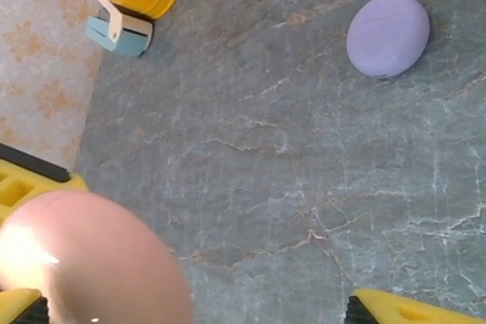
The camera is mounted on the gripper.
Tell me the horizontal and vertical moves to align the end effector with the lilac case at (387, 34). Use centimetres. Answer: 10.9 centimeters right, 0.5 centimeters up
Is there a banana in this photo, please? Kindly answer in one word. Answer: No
What's the remaining forward stroke to the lilac case at (387, 34)? Use centimetres. Answer: Approx. 19.7 centimeters
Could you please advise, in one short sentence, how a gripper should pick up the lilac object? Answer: Grip it gently by opposite sides of its rounded edge.
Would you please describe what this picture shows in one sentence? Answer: A wrist or gripper camera looks down on a grey, marble-patterned surface with a rounded lilac object at the upper right, a large smooth pinkish-beige rounded object at the lower left, yellow gripper parts at the edges, and a blue, cream and yellow item near the top left.
